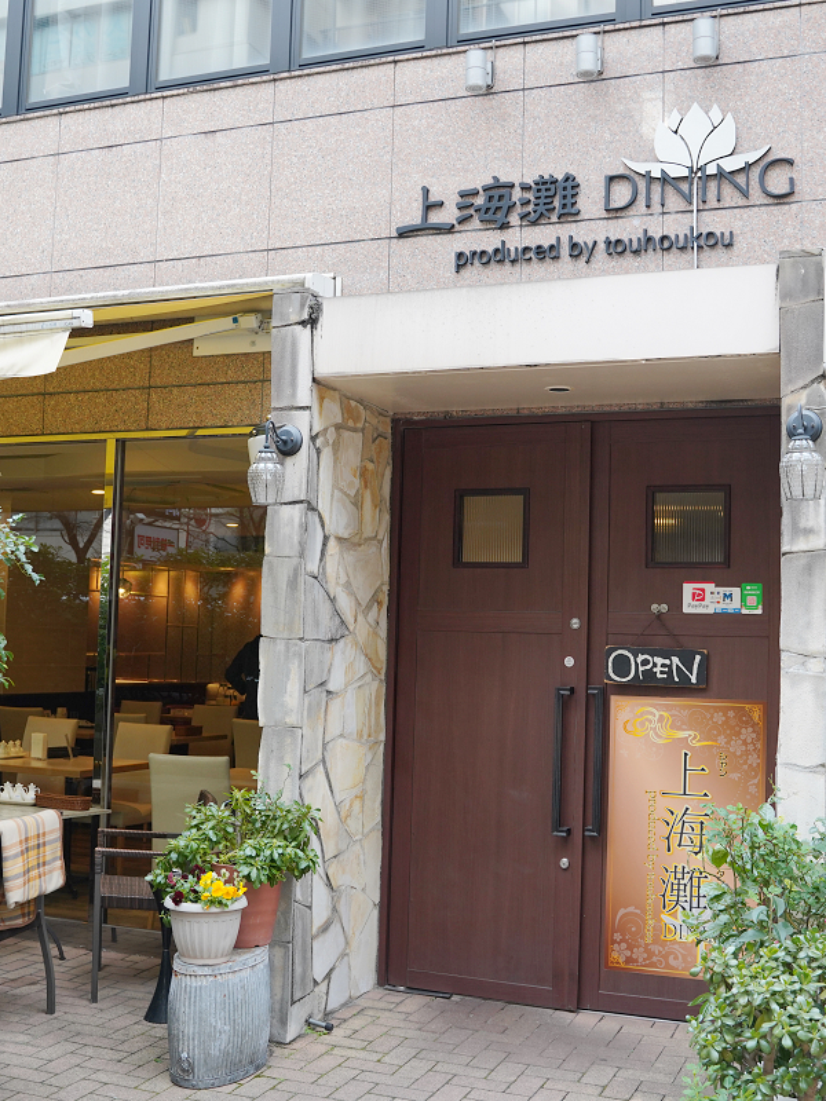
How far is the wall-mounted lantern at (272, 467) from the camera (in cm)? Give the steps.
Endpoints: (288, 424), (256, 505)
Actual span ≈ 32.6 cm
Span in the image = √((288 - 256)² + (505 - 424)²) = 87 px
Focal length ≈ 1280 px
Distance from the camera = focal length · actual span / span in the image = 1280 · 32.6 / 87 = 479.6 cm
